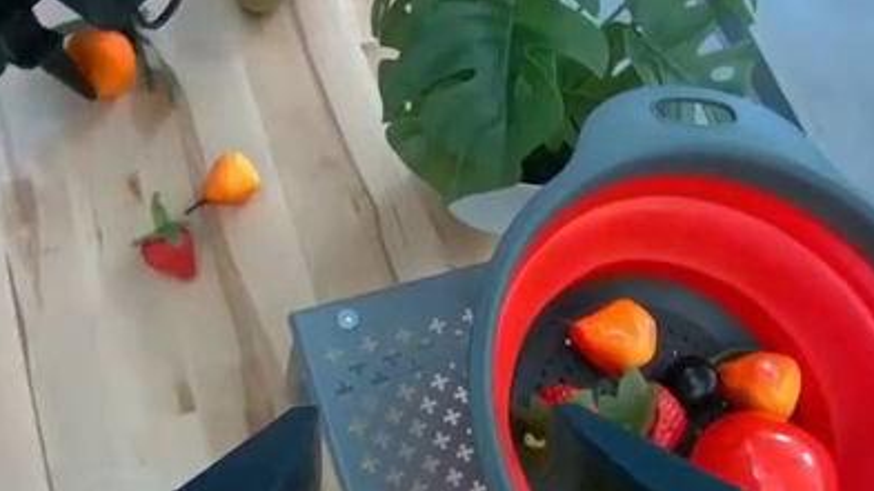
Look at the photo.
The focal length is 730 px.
How much farther forward along the tool axis is the grey perforated stand at (396, 478) than the fingertips? A rough figure will do.
Answer:
16 centimetres
Please say distance from gripper finger tip until the red bowl at (830, 305). A rough figure will do.
Answer:
26 centimetres
how much to move the arm left or right and up or down so it lines up with the grey perforated stand at (396, 478)
A rough figure will do.
Answer:
Left by 0 centimetres / down by 11 centimetres
